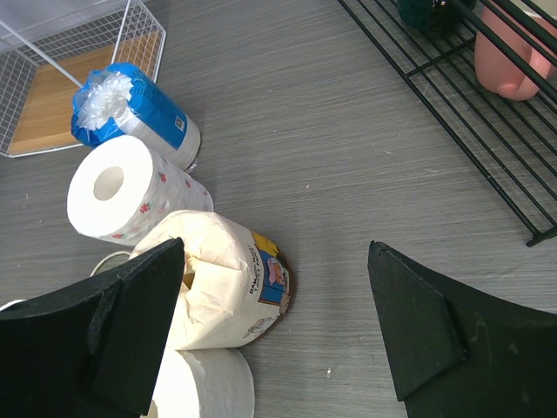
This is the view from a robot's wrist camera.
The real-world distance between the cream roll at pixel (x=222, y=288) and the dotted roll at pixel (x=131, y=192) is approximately 14.0 centimeters.
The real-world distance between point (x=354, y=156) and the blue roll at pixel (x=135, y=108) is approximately 24.5 centimeters.
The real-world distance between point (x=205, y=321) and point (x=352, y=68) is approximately 33.9 centimeters.
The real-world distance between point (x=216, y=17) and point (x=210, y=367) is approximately 50.9 centimeters.
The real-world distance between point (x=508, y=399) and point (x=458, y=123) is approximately 34.7 centimeters.
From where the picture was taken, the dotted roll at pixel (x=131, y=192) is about 32.3 centimeters away.
